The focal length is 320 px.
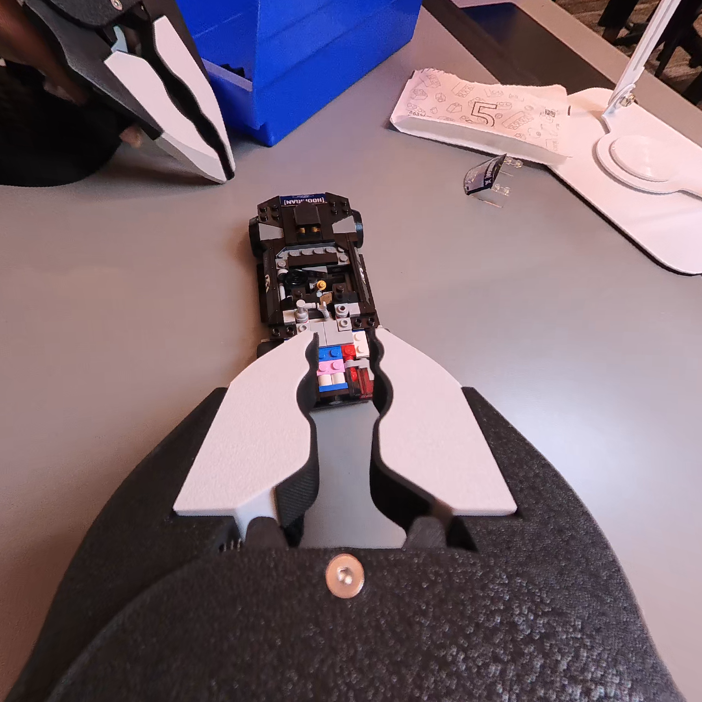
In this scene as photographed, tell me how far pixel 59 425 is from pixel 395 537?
0.643 ft

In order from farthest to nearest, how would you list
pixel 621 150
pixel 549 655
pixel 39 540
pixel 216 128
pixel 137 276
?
pixel 621 150 > pixel 216 128 > pixel 137 276 > pixel 39 540 > pixel 549 655

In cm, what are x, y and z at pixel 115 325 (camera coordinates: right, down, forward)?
(-15.4, -1.6, 20.4)

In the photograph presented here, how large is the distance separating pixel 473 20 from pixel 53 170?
52.1cm

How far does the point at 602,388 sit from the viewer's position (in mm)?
212

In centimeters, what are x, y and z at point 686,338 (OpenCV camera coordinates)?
(24.2, -0.9, 23.4)

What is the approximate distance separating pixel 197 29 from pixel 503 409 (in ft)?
1.634

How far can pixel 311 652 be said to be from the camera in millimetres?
42

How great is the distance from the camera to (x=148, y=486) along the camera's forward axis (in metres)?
0.066

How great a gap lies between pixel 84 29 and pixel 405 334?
0.256 m

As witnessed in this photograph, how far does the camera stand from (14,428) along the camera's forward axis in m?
0.173

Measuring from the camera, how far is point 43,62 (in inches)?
7.47

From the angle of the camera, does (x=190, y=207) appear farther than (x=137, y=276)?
Yes

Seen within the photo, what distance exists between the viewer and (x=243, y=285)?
0.737 ft

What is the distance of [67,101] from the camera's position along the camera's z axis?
0.264 m

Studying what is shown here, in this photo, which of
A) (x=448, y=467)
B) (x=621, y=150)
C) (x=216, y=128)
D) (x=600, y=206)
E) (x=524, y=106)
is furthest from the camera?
(x=524, y=106)

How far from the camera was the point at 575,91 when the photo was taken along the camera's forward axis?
1.207 ft

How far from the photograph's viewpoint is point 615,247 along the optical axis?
26.8cm

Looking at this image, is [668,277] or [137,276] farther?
[668,277]

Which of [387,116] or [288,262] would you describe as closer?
[288,262]

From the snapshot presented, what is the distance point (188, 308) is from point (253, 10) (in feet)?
1.394

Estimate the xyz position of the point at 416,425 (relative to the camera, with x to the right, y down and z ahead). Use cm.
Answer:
(1.7, 1.9, 8.2)

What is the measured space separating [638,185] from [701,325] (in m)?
0.140
